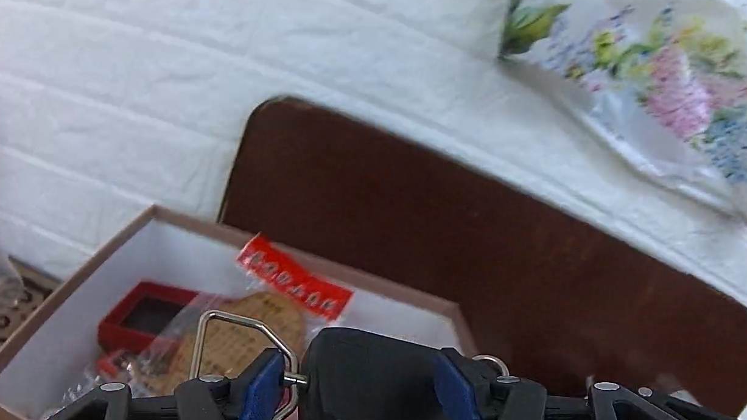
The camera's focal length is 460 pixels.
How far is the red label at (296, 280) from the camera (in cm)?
40.1
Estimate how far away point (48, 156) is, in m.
0.366
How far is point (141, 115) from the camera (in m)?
0.361
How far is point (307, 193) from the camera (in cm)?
38.8
